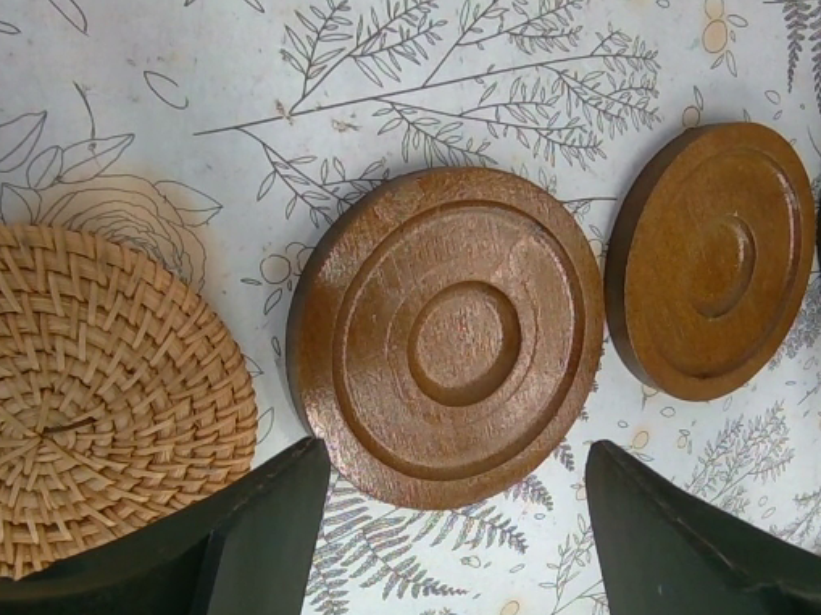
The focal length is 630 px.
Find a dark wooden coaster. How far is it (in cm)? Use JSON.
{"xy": [445, 322], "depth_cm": 19.6}
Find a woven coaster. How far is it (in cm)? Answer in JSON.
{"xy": [102, 394], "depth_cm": 15.1}
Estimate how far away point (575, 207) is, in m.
0.21
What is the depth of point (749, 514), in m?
0.32
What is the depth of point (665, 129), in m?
0.23
